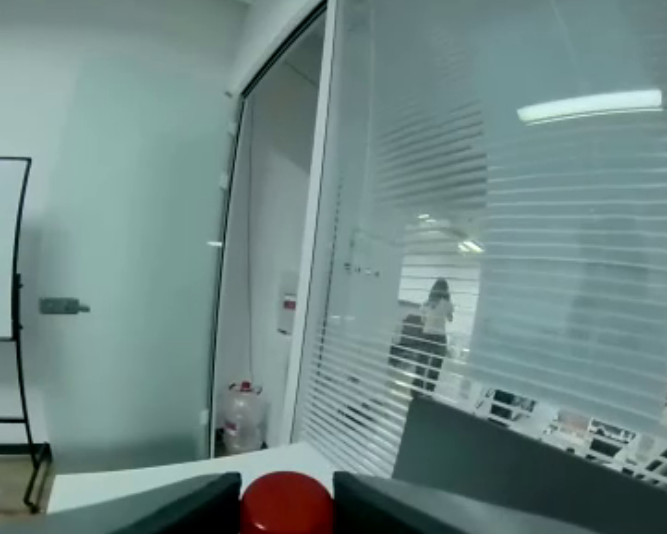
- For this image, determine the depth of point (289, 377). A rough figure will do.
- 75 centimeters or so.
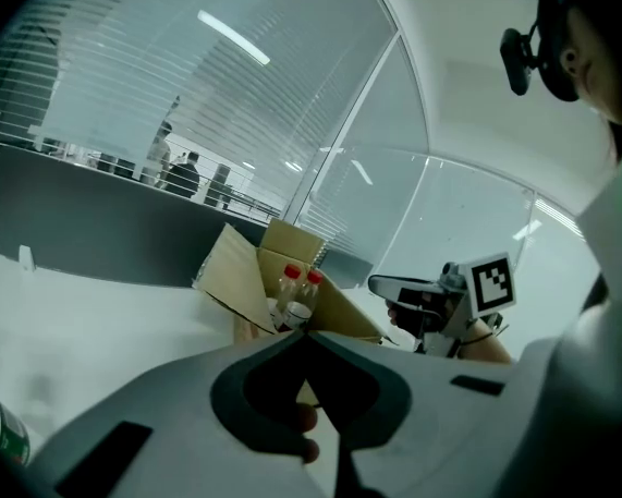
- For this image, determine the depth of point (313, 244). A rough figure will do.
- 48 centimeters or so.
